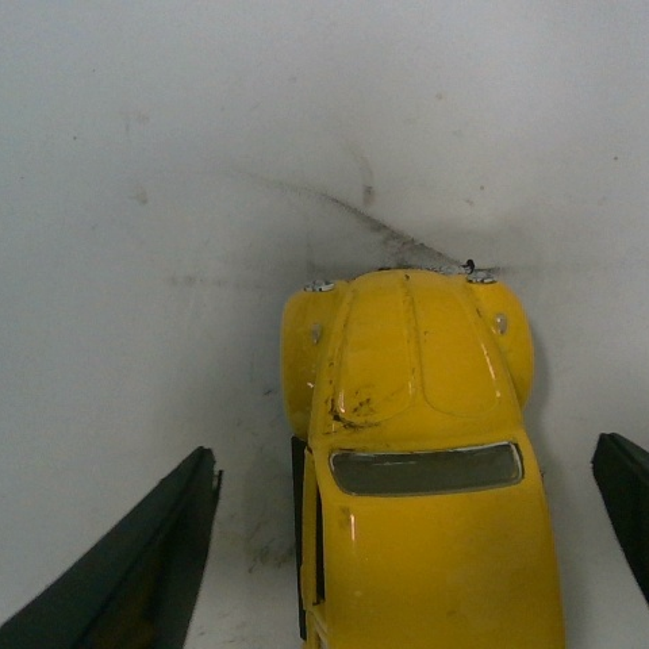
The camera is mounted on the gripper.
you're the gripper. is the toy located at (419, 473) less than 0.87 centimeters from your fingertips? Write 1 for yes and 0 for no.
0
